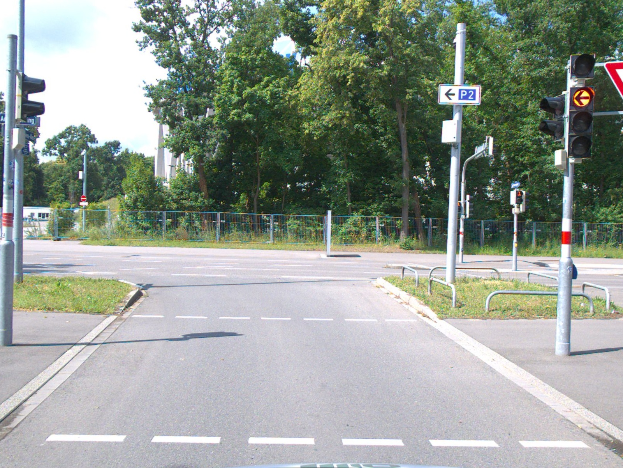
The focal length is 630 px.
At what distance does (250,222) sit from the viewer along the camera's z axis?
49.2 m

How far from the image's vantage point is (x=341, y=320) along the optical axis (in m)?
10.2

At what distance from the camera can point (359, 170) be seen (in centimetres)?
4404

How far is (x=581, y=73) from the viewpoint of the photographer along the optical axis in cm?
736

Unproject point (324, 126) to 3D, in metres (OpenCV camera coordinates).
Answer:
(0.90, -7.04, 43.25)

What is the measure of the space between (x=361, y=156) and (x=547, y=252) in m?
18.7

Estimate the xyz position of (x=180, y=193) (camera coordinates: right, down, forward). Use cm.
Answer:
(-907, -265, 4343)

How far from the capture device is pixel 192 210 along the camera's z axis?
43902 millimetres

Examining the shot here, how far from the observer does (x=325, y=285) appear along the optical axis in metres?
15.5

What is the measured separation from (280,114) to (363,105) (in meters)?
6.08

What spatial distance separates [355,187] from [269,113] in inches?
392

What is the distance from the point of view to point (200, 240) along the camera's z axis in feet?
135

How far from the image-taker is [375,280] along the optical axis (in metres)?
16.9

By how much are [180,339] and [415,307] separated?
521 centimetres

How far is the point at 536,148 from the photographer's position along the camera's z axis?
44.8 m

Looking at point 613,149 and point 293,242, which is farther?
point 613,149

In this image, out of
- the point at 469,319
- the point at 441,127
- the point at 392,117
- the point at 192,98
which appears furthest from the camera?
the point at 441,127

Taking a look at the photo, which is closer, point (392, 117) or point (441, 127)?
point (392, 117)

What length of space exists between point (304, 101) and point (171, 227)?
12236 millimetres

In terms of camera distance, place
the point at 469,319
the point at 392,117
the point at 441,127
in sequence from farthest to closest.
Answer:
1. the point at 441,127
2. the point at 392,117
3. the point at 469,319

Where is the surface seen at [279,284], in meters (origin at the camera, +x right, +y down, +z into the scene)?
(-0.78, 1.18, 15.33)

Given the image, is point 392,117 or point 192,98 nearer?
point 392,117

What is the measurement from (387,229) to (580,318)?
32.8 meters
